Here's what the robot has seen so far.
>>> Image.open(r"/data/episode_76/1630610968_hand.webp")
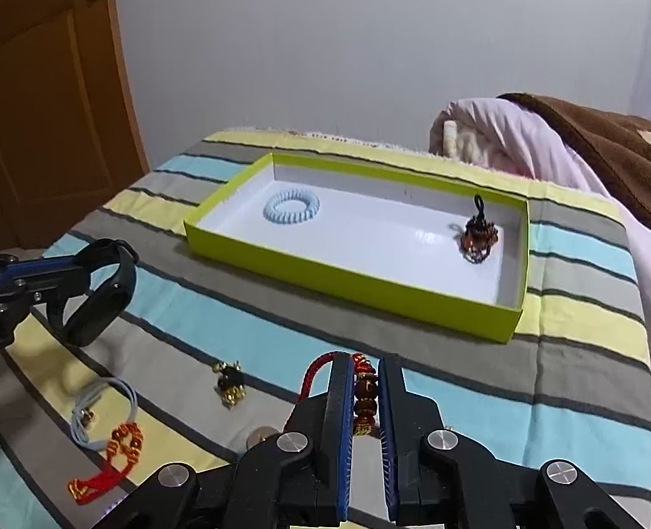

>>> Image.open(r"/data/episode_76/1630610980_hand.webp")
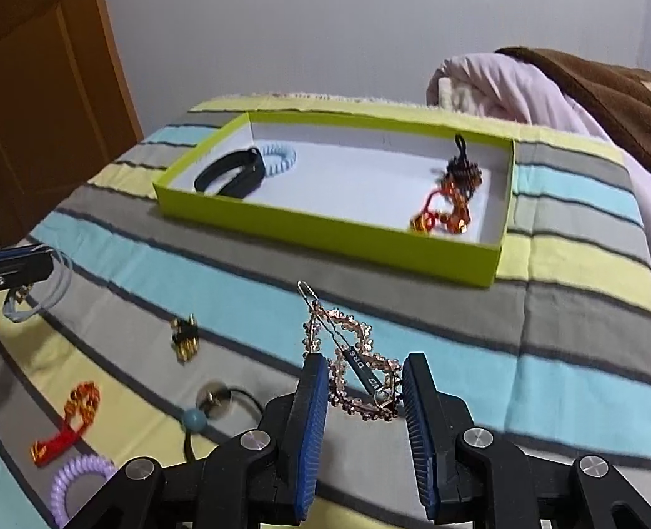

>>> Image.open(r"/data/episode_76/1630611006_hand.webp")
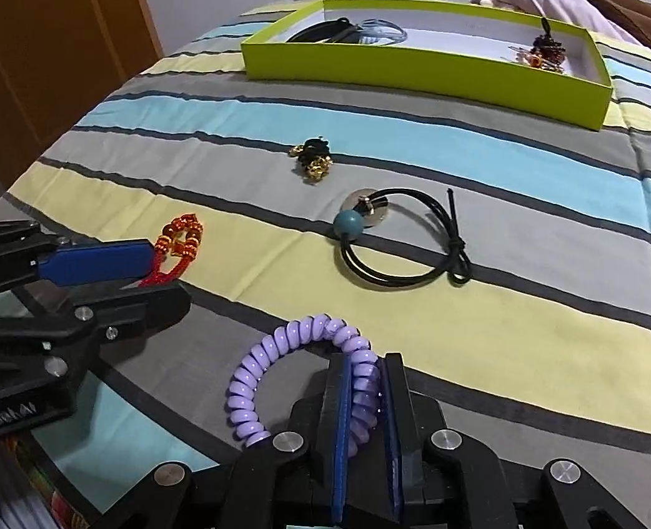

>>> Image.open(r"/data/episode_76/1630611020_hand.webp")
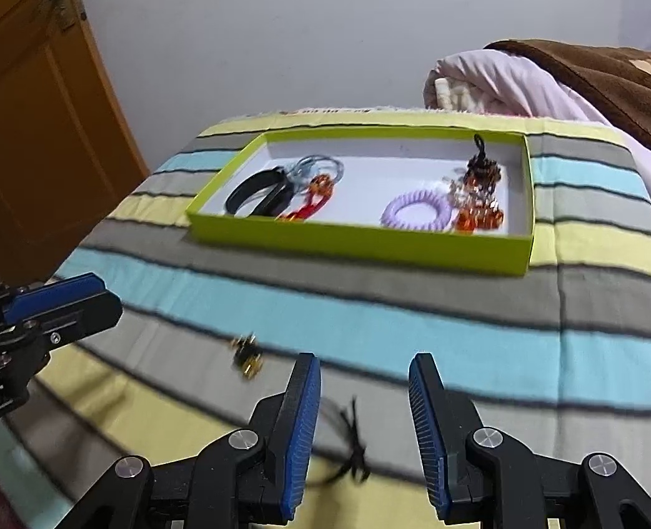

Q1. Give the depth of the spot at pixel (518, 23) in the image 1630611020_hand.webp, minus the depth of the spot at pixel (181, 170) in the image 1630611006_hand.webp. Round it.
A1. 0.91 meters

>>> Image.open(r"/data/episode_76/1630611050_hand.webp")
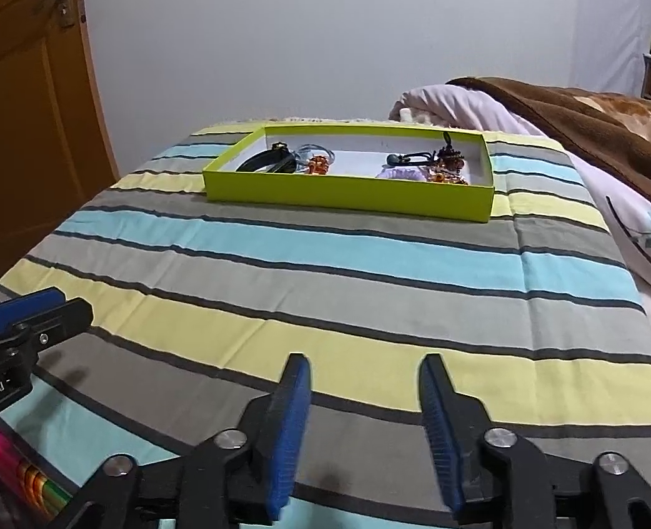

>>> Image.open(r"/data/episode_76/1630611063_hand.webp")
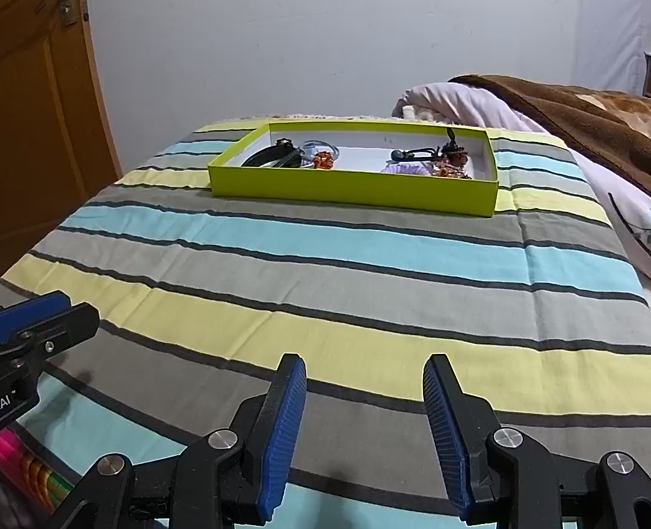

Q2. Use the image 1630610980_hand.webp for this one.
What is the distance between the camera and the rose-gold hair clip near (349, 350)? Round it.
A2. approx. 0.13 meters

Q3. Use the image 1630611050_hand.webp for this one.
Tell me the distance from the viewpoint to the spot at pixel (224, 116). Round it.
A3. approx. 1.34 meters

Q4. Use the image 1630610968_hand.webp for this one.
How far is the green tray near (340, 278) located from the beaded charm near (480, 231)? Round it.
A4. approx. 0.13 meters

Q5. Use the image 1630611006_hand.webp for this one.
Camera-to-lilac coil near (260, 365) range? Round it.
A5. approx. 0.13 meters

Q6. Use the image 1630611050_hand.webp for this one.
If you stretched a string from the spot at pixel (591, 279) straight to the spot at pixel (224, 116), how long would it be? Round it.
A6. approx. 1.37 meters

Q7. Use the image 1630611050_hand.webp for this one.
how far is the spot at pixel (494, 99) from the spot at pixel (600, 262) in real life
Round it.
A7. approx. 0.54 meters

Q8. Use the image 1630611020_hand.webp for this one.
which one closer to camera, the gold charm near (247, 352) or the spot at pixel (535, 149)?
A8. the gold charm near (247, 352)

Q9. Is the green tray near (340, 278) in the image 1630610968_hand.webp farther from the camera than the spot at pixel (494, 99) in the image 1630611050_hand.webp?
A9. no

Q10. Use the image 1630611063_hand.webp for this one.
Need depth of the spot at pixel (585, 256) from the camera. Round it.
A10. approx. 0.25 meters

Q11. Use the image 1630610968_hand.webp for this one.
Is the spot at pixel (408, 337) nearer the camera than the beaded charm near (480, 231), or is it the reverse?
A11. the spot at pixel (408, 337)

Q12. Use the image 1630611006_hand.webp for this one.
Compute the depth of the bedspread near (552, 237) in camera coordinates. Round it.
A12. approx. 0.15 meters

